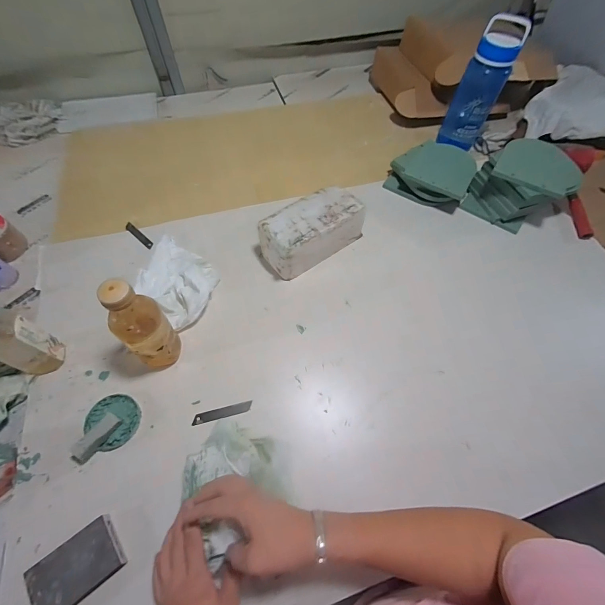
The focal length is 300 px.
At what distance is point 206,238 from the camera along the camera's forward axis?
683 mm

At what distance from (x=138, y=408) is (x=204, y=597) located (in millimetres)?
287

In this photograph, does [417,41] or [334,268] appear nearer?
[334,268]

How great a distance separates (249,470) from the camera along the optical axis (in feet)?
1.42

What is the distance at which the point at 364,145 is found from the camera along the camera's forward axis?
0.91 m

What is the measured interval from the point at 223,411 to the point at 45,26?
1.19 meters

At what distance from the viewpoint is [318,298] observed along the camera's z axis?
0.65m

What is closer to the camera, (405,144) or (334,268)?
(334,268)

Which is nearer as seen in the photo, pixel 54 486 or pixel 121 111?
pixel 54 486

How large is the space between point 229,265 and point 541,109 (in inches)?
38.75

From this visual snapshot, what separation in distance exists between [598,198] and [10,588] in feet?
4.73

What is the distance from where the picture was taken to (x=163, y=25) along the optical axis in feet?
2.88

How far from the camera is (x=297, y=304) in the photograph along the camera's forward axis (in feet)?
2.05

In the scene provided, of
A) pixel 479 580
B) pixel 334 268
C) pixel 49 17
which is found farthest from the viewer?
pixel 49 17

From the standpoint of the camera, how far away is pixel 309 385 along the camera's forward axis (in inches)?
21.31

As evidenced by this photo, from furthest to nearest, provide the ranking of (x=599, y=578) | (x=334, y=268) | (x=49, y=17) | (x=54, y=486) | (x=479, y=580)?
(x=49, y=17) > (x=334, y=268) > (x=54, y=486) > (x=479, y=580) > (x=599, y=578)

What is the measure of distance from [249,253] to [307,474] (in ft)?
1.46

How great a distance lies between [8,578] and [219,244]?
0.61 m

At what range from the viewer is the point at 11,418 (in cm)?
52.7

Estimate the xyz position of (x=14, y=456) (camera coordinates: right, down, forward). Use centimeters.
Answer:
(-45.5, 24.4, 47.6)

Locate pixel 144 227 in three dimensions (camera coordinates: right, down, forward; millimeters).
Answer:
(-370, -175, 706)

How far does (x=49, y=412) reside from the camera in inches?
19.83

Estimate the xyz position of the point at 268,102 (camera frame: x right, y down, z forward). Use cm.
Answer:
(-12.1, -70.6, 106.4)
